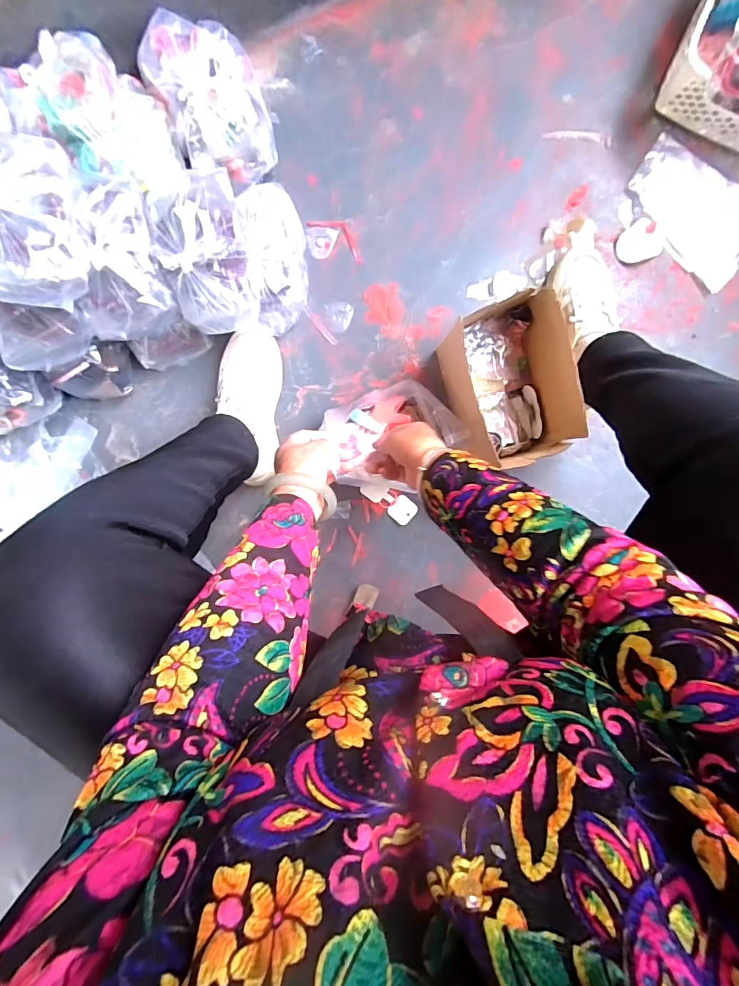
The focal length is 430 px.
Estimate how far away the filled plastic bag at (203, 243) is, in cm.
53.8
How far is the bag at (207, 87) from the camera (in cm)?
58.6
